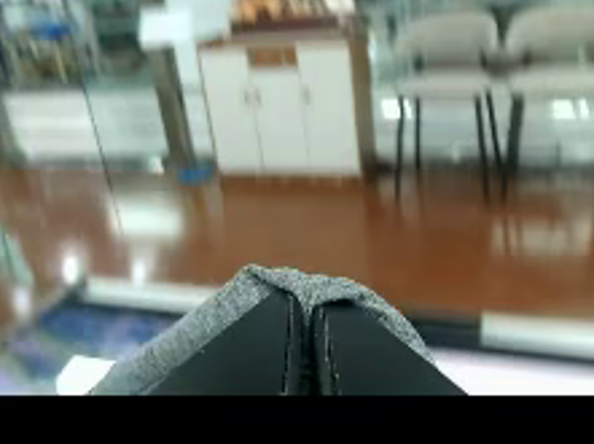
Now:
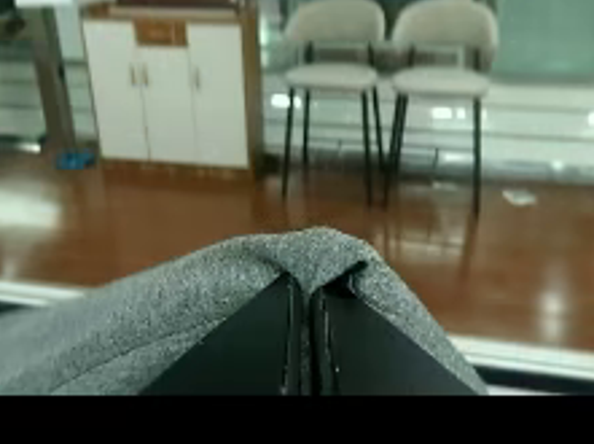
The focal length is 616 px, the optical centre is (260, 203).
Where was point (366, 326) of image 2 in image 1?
on the gripper
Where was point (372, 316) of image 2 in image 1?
on the gripper
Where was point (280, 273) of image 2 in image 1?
moved
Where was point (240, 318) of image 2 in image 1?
on the gripper
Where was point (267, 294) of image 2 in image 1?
on the gripper
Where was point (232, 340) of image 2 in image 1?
on the gripper
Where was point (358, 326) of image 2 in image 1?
on the gripper
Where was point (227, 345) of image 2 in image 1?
on the gripper
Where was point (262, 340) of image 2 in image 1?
on the gripper
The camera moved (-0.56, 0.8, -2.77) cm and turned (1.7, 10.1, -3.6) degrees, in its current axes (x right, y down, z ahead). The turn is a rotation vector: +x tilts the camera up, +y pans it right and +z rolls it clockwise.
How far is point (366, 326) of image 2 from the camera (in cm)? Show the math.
In image 1: it moves with the camera, so can't triangulate
Depth ≈ 13.1 cm
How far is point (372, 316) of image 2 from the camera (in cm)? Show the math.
In image 1: it moves with the camera, so can't triangulate
Depth ≈ 13.7 cm
